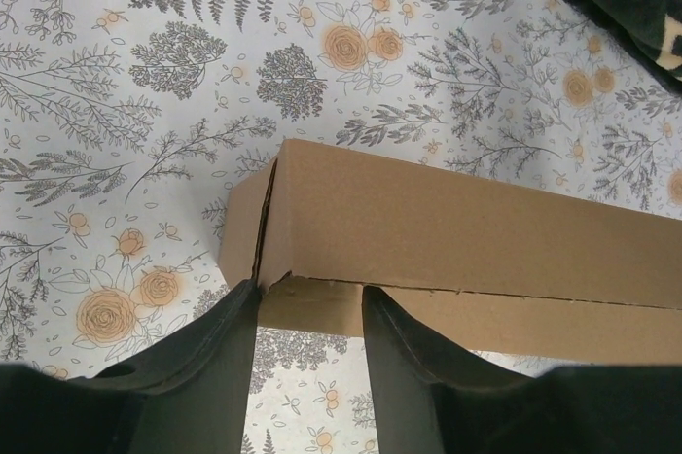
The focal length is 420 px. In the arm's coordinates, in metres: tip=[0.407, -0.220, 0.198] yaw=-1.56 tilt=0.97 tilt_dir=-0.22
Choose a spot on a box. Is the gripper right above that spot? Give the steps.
Box: at (538, 272)
Spot straight below the gripper: (312, 290)
Offset right in the image ≈ 0.087 m
Offset up in the image ≈ 0.006 m
Image right, in the arm's axes = (cos(yaw), sin(yaw)) = (cos(-1.56), sin(-1.56)) = (0.011, -1.000)
Image up, in the arm's axes = (-sin(yaw), cos(yaw)) = (1.000, 0.011)
Move = offset right · image right + offset up · image up = 0.087 · (0.011, -1.000) + 0.006 · (1.000, 0.011) = (0.007, -0.087) m
Target = tip + move = (0.407, -0.220) + (0.007, -0.087) = (0.414, -0.307) m
Distance to move = √(0.007² + (-0.087)²) = 0.087 m
Lined up (within 0.02 m)? 0.087 ≥ 0.02, so no
